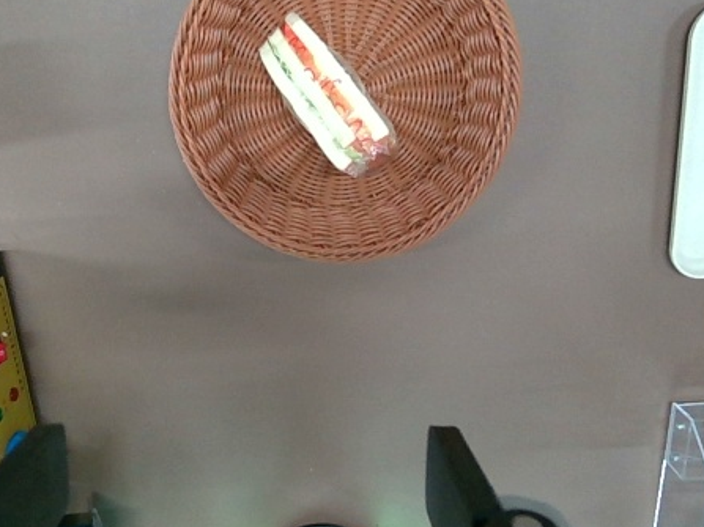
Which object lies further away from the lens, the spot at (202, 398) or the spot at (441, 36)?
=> The spot at (202, 398).
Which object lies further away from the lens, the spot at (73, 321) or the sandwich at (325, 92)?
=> The spot at (73, 321).
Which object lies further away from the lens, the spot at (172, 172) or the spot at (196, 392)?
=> The spot at (196, 392).
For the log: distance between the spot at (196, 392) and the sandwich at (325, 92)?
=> 0.366 metres.
